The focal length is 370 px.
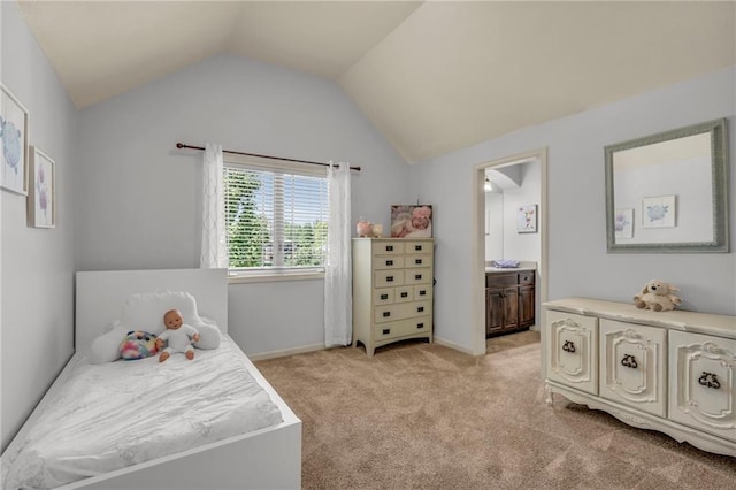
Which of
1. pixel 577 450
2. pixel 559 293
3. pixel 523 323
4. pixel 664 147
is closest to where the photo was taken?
pixel 577 450

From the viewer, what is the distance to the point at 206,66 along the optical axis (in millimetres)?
3387

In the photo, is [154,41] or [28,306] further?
[154,41]

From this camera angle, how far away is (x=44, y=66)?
1902mm

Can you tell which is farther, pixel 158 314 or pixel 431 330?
pixel 431 330

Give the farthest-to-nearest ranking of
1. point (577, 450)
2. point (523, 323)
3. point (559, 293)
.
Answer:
point (523, 323), point (559, 293), point (577, 450)

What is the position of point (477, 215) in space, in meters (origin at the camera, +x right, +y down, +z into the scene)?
(1.13, -0.30, 3.77)

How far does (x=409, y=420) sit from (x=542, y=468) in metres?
0.80

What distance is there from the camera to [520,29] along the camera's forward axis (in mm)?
2561

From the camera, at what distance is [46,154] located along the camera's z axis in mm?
1948

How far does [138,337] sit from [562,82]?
3.46 meters

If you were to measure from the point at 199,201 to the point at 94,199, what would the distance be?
2.52 ft

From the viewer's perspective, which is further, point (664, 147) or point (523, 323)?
point (523, 323)

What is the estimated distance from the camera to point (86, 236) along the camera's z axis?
2902mm

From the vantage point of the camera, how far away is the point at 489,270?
14.8 feet

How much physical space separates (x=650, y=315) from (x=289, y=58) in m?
3.62

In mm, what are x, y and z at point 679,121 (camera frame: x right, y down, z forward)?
(2014, -800, 2365)

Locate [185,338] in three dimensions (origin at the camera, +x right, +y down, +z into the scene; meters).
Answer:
(-1.18, 0.60, 2.36)

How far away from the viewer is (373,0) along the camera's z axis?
2.70 m

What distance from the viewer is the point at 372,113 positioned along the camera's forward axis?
4203mm

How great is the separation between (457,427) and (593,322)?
1.11 metres

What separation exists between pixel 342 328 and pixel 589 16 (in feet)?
10.9

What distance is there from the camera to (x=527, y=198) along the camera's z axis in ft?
16.6
